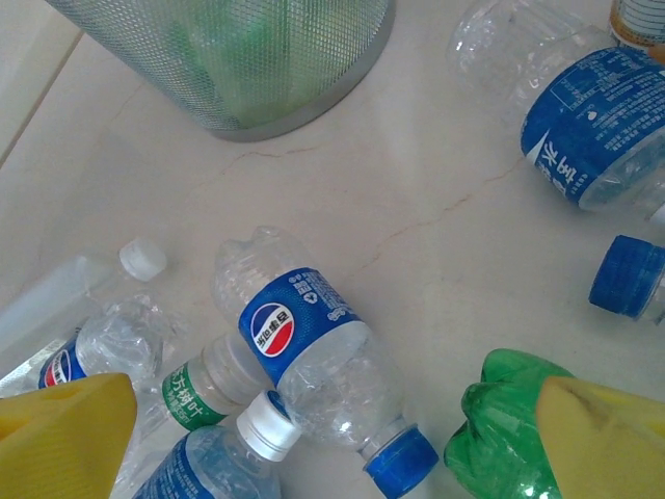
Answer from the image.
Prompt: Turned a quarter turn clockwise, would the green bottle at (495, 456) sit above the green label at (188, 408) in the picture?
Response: No

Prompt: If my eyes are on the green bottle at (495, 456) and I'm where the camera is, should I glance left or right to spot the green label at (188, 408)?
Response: Left

